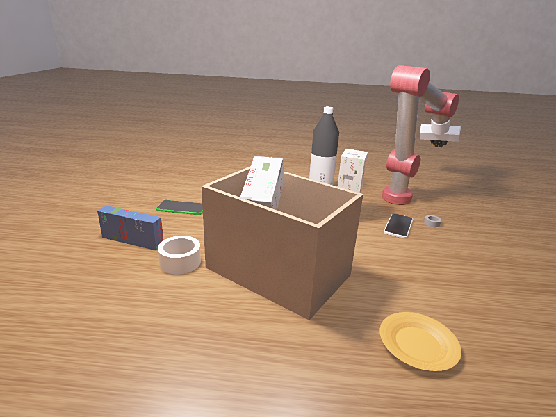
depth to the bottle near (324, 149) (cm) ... 125.2
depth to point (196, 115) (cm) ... 241.4
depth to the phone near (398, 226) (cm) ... 115.5
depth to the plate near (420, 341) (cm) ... 73.6
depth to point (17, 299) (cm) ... 79.8
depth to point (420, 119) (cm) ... 259.2
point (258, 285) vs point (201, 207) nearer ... point (258, 285)
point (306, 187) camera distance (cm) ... 90.6
